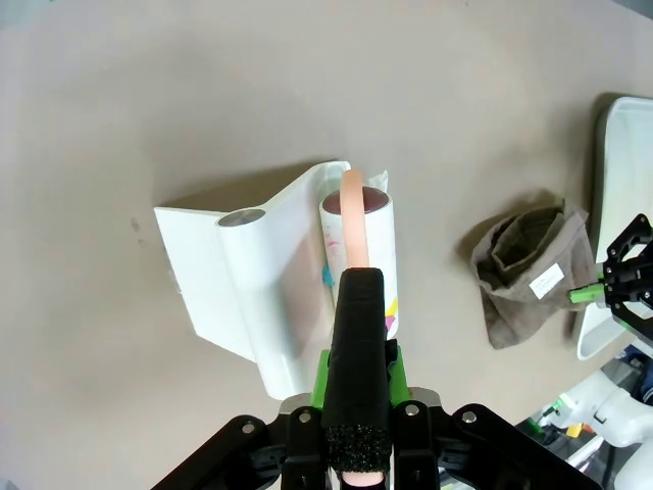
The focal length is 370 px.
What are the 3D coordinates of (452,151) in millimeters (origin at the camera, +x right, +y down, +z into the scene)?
(101, -80, 281)

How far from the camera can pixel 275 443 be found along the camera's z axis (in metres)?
0.092

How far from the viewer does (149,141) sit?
0.214m

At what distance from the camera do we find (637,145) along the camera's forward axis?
0.356 m

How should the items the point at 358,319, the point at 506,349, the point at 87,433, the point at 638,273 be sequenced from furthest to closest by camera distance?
1. the point at 506,349
2. the point at 87,433
3. the point at 638,273
4. the point at 358,319

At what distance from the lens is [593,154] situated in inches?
13.11

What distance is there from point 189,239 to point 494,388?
0.401 meters

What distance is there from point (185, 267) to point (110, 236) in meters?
0.060

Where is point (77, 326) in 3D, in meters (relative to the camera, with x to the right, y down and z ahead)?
(-0.193, 0.058, 0.238)

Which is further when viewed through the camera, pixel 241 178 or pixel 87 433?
pixel 87 433

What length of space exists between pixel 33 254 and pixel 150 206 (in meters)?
0.102

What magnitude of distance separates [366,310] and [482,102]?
0.761 feet

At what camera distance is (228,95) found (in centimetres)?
21.9

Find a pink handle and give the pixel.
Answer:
(352, 209)

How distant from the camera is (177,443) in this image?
0.997 feet

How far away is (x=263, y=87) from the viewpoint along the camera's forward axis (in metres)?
0.224

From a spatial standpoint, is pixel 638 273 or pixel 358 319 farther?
pixel 638 273

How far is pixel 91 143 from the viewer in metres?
0.201
